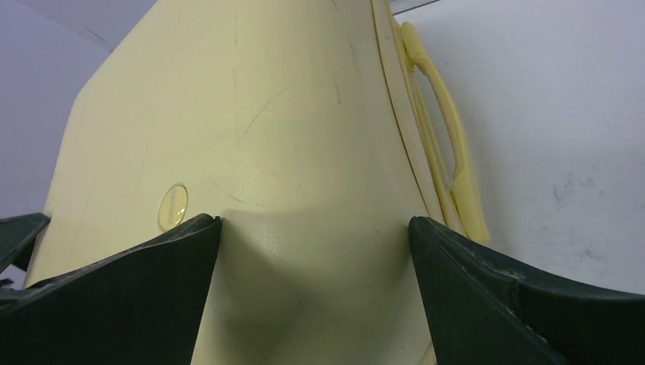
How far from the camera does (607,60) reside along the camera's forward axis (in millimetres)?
273

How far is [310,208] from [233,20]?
13.0cm

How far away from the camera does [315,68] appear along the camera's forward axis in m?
0.167

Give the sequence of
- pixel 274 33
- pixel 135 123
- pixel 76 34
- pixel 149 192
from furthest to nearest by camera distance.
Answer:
pixel 76 34
pixel 135 123
pixel 149 192
pixel 274 33

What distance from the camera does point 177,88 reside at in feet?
0.698

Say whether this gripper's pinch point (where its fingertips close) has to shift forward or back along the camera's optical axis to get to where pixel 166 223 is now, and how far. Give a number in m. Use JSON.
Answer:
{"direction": "forward", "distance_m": 0.028}

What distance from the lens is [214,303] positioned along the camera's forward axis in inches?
5.55

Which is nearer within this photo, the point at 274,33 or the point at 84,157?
the point at 274,33

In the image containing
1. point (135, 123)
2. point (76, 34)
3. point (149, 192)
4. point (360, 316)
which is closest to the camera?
point (360, 316)

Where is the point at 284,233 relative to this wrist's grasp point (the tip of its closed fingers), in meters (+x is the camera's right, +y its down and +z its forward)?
(-0.012, 0.003, -0.011)

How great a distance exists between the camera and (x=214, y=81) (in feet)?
0.622

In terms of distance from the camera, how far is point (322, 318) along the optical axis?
13.2cm

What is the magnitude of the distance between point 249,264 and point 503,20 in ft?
1.172

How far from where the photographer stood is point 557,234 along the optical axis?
260mm

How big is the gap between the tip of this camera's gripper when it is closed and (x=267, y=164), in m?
0.034

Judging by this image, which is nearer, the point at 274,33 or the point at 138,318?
the point at 138,318

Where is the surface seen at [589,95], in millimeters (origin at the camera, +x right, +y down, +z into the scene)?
(226, -73, 273)

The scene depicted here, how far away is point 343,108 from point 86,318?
0.417ft

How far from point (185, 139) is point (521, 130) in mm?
283

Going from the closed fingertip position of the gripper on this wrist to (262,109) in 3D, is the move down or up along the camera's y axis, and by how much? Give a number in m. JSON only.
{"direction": "up", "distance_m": 0.054}

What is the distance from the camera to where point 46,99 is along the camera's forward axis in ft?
2.140

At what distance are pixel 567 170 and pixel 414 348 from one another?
0.225m

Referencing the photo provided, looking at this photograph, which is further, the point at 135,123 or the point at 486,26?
the point at 486,26

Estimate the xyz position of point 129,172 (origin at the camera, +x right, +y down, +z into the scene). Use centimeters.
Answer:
(-13.0, -0.6, 22.3)

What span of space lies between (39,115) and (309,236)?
76.4 cm

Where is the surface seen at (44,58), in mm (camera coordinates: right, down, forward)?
(-549, -245, 650)

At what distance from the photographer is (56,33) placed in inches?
26.13
